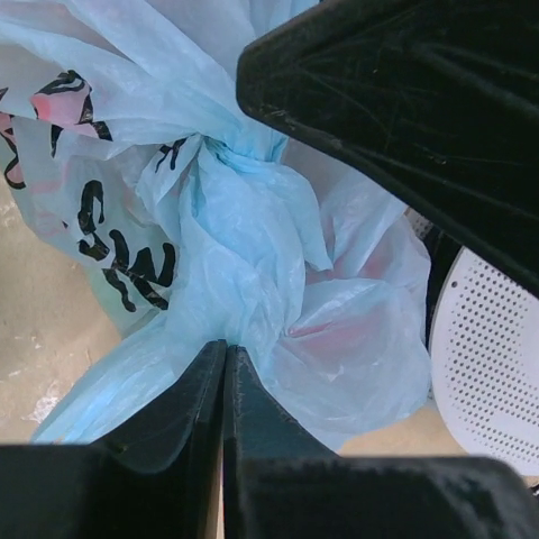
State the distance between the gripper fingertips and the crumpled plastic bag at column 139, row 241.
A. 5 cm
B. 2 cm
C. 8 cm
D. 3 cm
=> A. 5 cm
